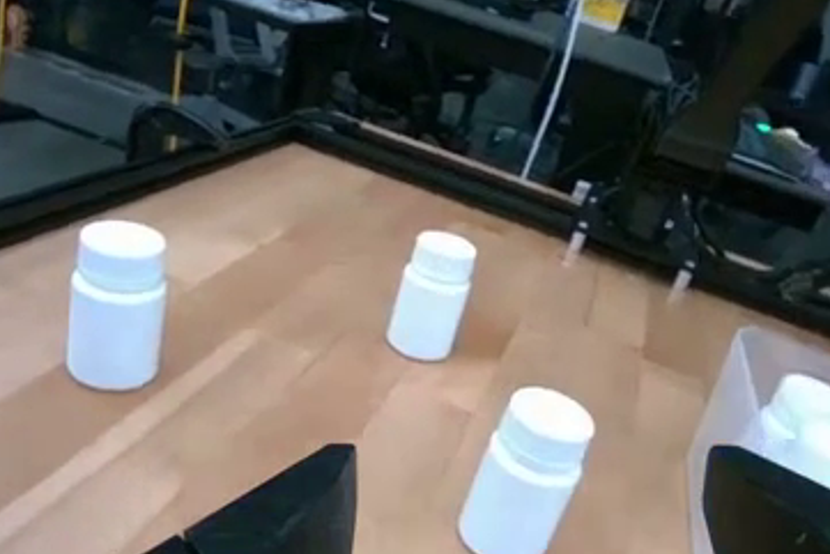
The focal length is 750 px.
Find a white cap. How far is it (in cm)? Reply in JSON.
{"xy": [123, 247], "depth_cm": 32.6}
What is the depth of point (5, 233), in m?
0.437
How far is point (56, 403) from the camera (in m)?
0.330
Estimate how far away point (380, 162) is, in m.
0.777
